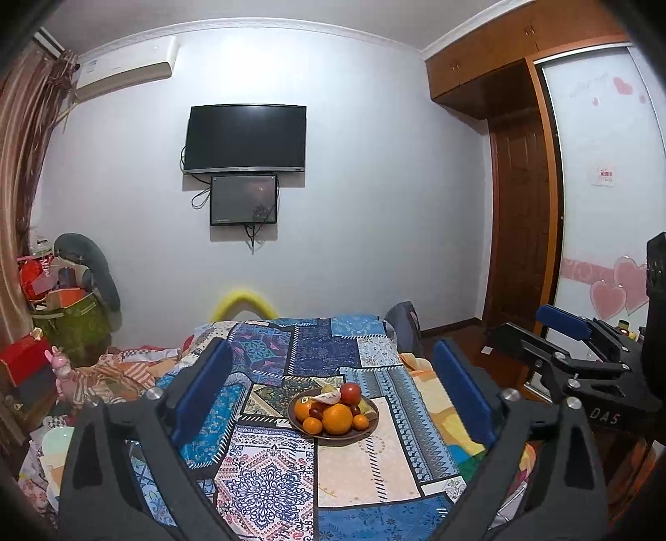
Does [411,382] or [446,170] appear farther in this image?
[446,170]

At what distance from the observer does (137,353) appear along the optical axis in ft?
2.54

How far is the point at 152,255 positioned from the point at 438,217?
6.711ft

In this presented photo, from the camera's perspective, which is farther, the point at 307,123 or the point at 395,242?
the point at 395,242

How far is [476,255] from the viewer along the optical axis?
210.7cm

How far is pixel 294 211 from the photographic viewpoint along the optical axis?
1.53 meters

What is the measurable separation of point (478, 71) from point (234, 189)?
5.875ft

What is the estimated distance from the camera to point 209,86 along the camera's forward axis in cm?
118.8

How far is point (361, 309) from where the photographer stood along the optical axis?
1.79 metres

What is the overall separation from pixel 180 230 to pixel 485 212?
8.068ft

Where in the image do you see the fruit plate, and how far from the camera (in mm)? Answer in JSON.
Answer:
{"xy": [300, 425], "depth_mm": 439}

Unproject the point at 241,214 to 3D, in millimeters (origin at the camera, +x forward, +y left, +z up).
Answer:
(1359, 520, 301)

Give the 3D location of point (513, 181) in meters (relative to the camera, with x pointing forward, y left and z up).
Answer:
(1.708, -1.545, 0.743)

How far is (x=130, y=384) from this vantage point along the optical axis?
0.64 m

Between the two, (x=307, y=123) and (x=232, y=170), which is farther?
(x=307, y=123)

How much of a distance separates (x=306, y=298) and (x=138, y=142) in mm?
1539

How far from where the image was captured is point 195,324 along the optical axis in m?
1.44

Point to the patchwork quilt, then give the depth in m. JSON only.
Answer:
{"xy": [366, 462], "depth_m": 0.357}

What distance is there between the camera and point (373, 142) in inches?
63.14
